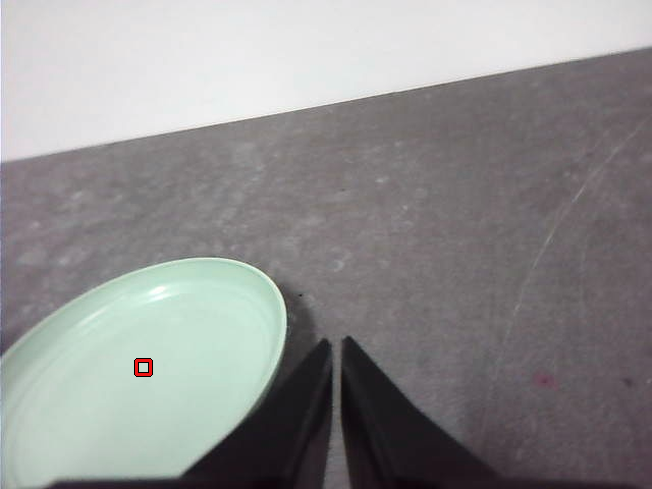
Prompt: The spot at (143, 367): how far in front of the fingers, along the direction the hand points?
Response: 15.3 cm

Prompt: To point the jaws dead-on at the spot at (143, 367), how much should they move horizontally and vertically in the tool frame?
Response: 12.7 cm to the left, 11.7 cm down

